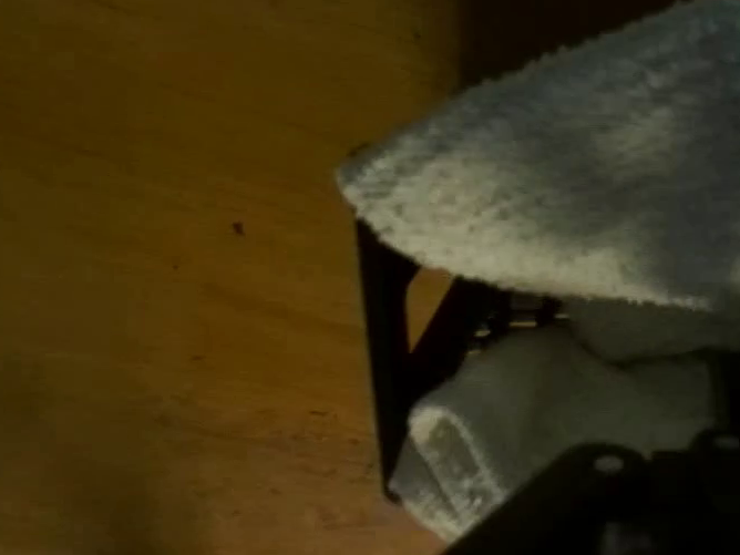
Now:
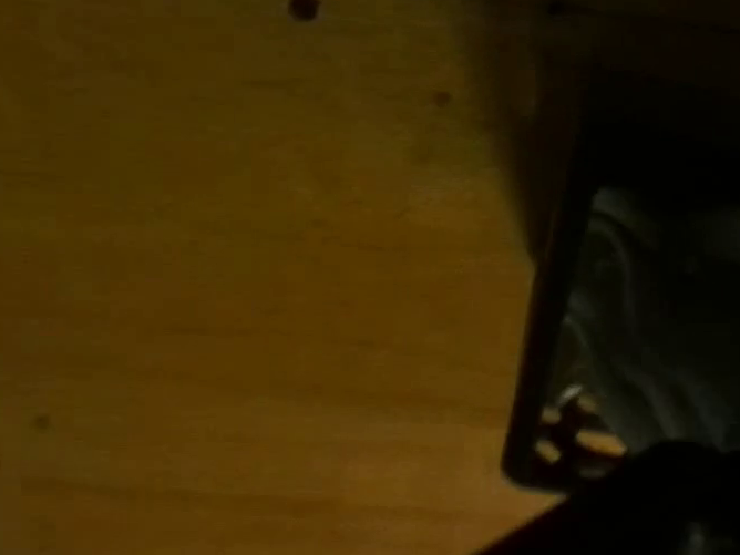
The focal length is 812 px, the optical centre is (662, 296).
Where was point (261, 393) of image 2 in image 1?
hidden
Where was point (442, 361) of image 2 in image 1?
hidden
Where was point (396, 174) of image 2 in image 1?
hidden
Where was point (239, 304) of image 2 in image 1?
hidden
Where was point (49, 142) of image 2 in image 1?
out of view
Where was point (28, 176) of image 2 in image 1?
out of view
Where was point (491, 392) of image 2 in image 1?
hidden
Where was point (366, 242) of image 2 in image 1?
hidden
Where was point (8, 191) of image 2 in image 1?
out of view
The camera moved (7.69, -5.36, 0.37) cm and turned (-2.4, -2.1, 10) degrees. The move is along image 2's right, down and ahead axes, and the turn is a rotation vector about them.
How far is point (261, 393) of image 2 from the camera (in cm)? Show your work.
Match in image 1: hidden, so can't triangulate
Depth ≈ 29.3 cm
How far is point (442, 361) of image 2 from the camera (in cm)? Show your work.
Match in image 1: hidden, so can't triangulate
Depth ≈ 29.5 cm
